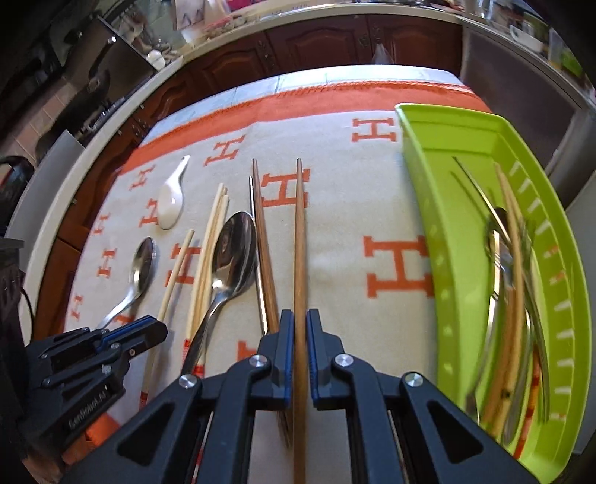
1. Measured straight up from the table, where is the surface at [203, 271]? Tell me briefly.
Its height is 0.0 cm.
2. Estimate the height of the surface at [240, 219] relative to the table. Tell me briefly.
Its height is 2.2 cm.
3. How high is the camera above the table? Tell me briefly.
It's 14.3 cm up.
